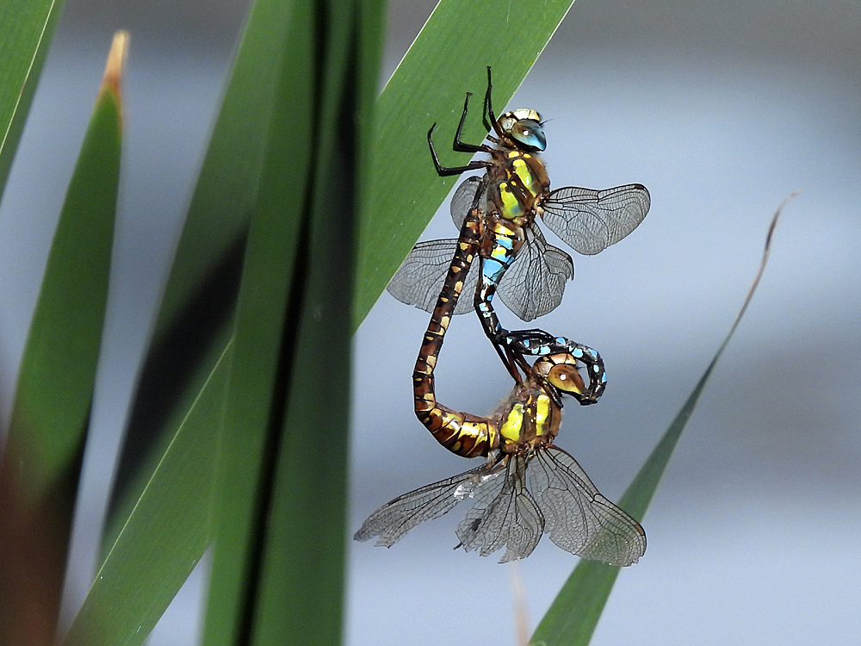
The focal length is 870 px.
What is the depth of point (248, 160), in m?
0.114
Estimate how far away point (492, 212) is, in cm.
13.5
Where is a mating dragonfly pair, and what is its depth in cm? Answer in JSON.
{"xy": [533, 402], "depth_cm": 14.5}
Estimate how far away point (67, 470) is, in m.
0.118
